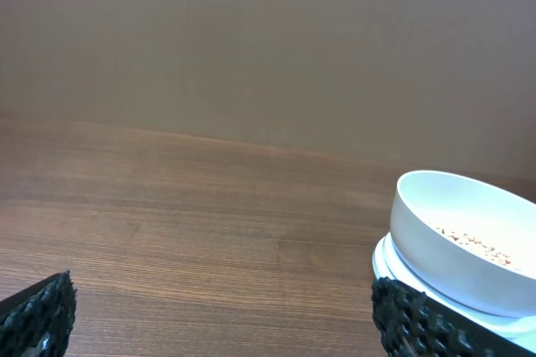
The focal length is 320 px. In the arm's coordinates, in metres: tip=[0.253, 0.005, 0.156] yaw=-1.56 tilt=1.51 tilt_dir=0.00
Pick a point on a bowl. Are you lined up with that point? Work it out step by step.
Bowl: pixel (442, 198)
Where the gripper would land, going straight down: below the image
Gap right in the image ≈ 0.260 m
Gap up in the image ≈ 0.248 m
Image right, in the arm's axes = (cos(yaw), sin(yaw)) = (cos(-1.56), sin(-1.56)) = (0.011, -1.000)
Image up, in the arm's axes = (-sin(yaw), cos(yaw)) = (1.000, 0.011)
Move = gap right · image right + gap up · image up = 0.260 · (0.011, -1.000) + 0.248 · (1.000, 0.011) = (0.251, -0.257) m
New position = tip + move = (0.253, 0.005) + (0.251, -0.257) = (0.504, -0.252) m
Length of the move = √(0.251² + (-0.257)²) = 0.359 m
Lined up (within 0.02 m)? 0.359 ≥ 0.02, so no
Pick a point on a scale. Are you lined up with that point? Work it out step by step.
Scale: pixel (525, 330)
Where the gripper would land, going straight down: below the image
Gap right in the image ≈ 0.271 m
Gap up in the image ≈ 0.108 m
Image right, in the arm's axes = (cos(yaw), sin(yaw)) = (cos(-1.56), sin(-1.56)) = (0.011, -1.000)
Image up, in the arm's axes = (-sin(yaw), cos(yaw)) = (1.000, 0.011)
Move = gap right · image right + gap up · image up = 0.271 · (0.011, -1.000) + 0.108 · (1.000, 0.011) = (0.111, -0.270) m
New position = tip + move = (0.253, 0.005) + (0.111, -0.270) = (0.364, -0.265) m
Length of the move = √(0.111² + (-0.270)²) = 0.292 m
Lined up (within 0.02 m)? 0.292 ≥ 0.02, so no
